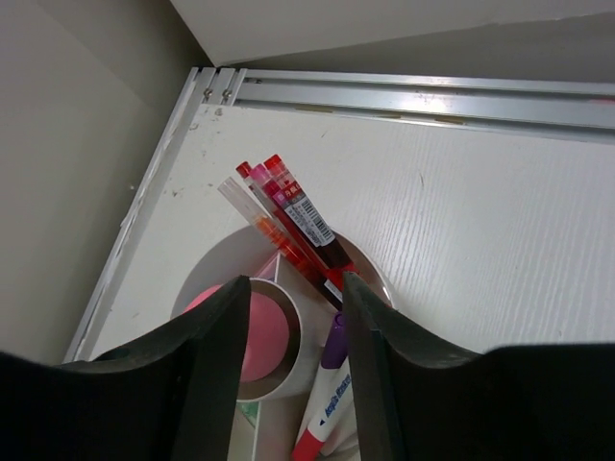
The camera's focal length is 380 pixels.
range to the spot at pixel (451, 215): 11.5 in
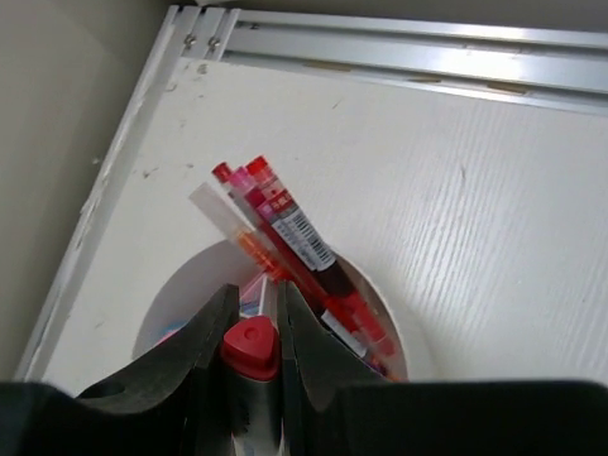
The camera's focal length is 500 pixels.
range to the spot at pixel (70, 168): 17.9 in
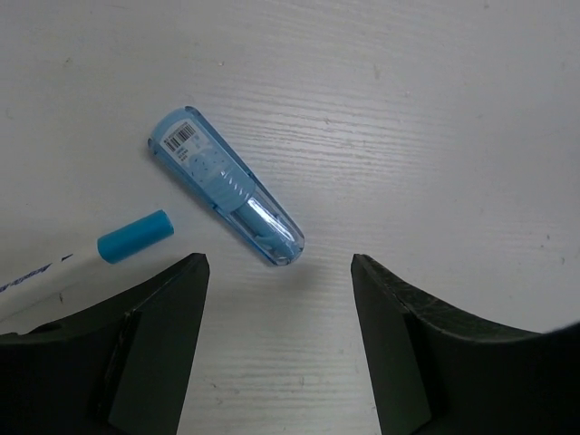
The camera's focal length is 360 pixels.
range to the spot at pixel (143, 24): 6.1 in
